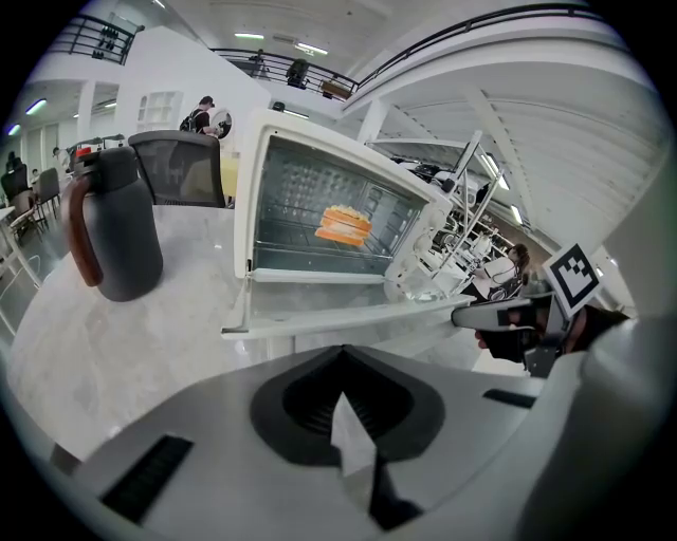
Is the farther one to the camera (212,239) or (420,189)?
(212,239)

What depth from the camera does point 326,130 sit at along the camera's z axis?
6.28 inches

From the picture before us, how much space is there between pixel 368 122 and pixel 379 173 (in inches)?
121.58

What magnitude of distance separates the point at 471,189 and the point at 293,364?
1709 mm

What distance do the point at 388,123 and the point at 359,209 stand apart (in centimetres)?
461.0

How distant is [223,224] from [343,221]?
0.360 metres

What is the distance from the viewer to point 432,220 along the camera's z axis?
1.052 ft

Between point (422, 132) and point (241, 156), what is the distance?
4564 millimetres

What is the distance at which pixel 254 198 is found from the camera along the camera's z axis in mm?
187

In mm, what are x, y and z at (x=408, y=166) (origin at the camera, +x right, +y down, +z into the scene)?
(766, -1122, 1497)

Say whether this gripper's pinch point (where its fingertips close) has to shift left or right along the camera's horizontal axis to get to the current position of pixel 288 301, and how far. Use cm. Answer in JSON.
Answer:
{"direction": "left", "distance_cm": 10.0}

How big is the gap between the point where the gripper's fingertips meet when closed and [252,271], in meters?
0.224

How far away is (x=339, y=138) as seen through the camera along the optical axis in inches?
6.71

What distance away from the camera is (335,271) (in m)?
0.383

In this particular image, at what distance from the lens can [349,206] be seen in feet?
1.013

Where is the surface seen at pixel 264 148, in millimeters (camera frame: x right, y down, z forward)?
(-88, -143, 153)

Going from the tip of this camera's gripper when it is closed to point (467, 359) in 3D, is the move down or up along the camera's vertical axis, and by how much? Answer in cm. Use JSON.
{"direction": "down", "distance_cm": 16.9}

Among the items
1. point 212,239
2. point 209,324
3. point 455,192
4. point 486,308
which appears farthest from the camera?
point 455,192

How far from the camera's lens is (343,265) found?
0.388 m

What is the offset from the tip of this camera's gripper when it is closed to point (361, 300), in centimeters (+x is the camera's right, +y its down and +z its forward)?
(4.2, 2.0, 24.2)

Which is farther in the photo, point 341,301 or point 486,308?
point 341,301

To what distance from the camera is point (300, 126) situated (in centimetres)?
14.7

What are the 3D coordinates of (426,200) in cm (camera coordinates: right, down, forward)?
(18.3, -14.2, 29.4)

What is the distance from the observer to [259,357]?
184 millimetres

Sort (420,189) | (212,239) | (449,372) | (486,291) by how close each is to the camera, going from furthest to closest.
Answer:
(486,291)
(212,239)
(420,189)
(449,372)

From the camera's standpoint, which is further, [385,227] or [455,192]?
[455,192]

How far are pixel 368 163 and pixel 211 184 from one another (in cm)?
70.3
